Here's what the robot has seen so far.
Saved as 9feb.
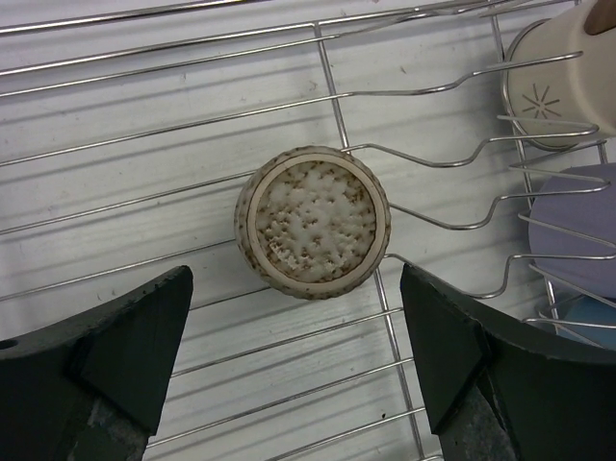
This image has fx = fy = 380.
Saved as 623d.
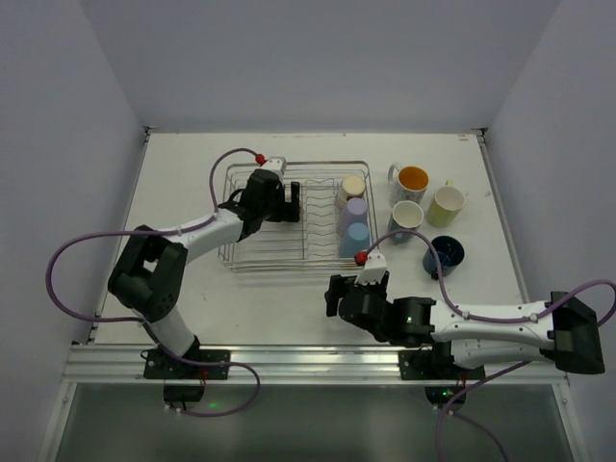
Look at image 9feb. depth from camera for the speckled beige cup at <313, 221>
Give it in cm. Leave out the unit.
15.7
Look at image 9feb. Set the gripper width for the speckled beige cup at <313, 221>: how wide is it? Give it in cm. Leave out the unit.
6.3
